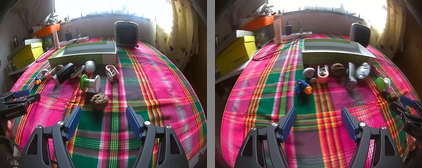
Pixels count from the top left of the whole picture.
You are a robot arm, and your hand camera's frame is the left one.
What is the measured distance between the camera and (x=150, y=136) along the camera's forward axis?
1.91 inches

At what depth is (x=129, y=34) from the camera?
307 millimetres

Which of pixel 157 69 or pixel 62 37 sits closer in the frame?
pixel 157 69

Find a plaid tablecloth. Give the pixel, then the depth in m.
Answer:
[149,72], 0.198 m

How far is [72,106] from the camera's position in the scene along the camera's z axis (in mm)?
134

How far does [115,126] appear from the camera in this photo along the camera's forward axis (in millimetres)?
105

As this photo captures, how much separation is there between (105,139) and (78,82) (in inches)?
5.32

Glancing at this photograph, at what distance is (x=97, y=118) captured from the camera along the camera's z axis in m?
0.12

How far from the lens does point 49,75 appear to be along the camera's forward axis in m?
0.20

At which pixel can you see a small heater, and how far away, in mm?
[126, 34], 310 mm

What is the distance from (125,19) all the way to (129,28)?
1.236 ft

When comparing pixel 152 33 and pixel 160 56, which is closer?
pixel 160 56

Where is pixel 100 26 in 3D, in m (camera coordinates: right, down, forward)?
(-0.029, -0.505, 0.571)

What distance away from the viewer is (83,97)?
148 mm

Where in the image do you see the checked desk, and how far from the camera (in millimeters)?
[155, 84], 163 millimeters

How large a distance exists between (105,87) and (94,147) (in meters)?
0.11

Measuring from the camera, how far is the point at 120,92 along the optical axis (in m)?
0.15

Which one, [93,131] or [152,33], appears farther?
[152,33]

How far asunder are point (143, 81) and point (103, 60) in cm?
12.4

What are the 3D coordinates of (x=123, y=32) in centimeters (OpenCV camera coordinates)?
(9.3, -24.1, 30.7)

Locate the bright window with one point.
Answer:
(103, 6)

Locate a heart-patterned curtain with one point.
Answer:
(181, 38)
